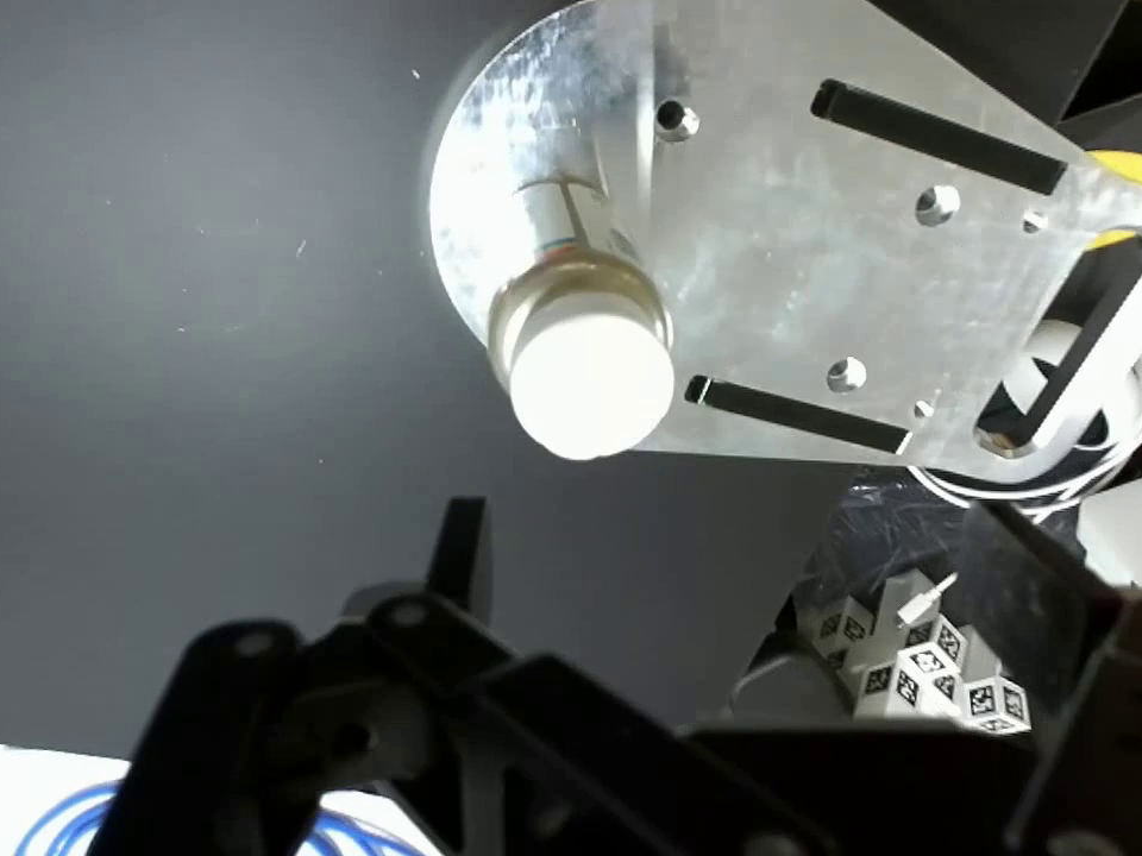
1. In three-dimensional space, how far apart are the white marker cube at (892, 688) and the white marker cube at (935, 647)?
4.8 centimetres
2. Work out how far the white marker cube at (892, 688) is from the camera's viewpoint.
60.9 centimetres
